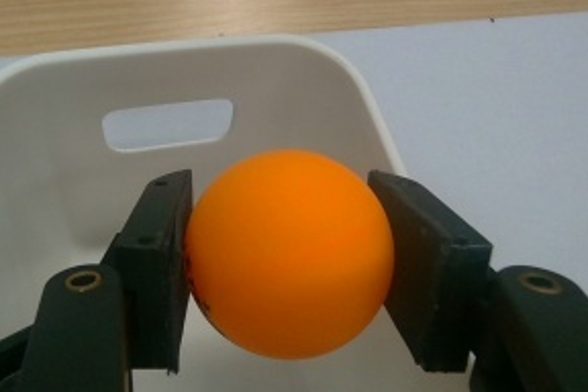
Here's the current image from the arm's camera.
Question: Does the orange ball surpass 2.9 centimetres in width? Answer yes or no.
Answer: Yes

